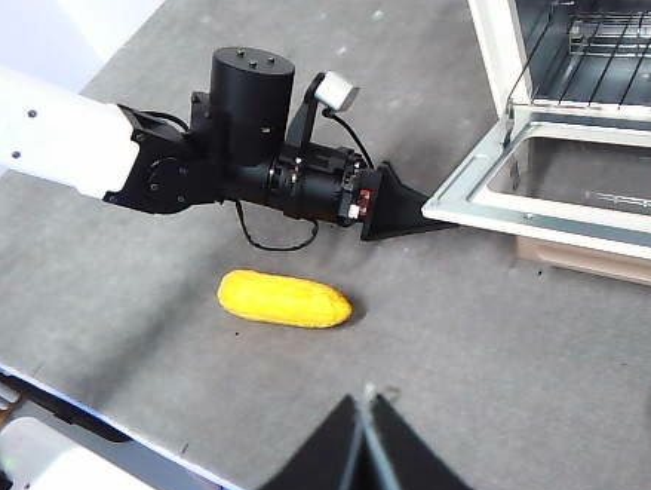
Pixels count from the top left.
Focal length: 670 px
Which is further off, the point at x=25, y=317 or the point at x=598, y=233? Answer in a sentence.
=> In this photo, of the point at x=25, y=317 and the point at x=598, y=233, the more distant one is the point at x=25, y=317.
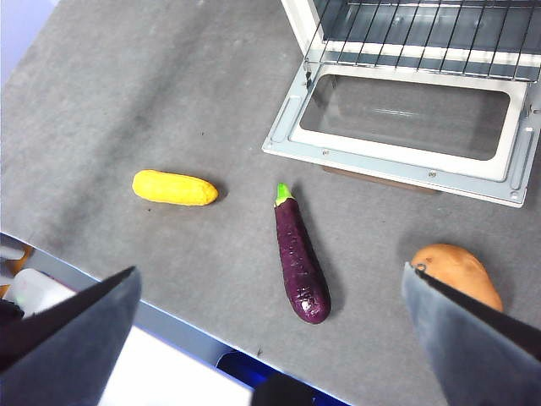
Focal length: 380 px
Which is further off, the point at x=106, y=155 or the point at x=148, y=244? Answer in a sentence.
=> In this photo, of the point at x=106, y=155 and the point at x=148, y=244, the more distant one is the point at x=106, y=155.
